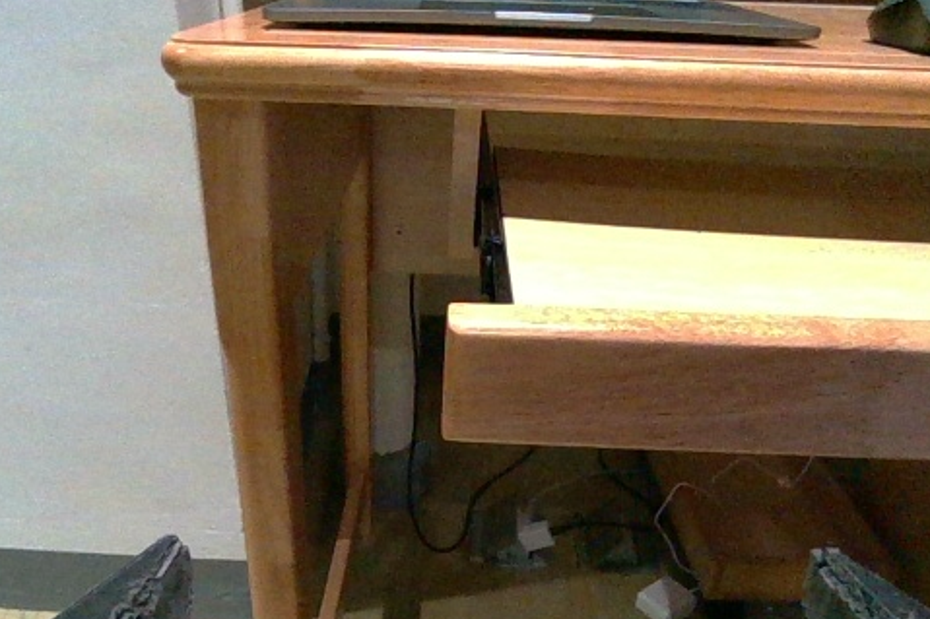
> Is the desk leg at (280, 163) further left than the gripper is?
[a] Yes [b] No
a
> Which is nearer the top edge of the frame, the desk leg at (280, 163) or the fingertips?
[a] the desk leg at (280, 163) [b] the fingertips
a
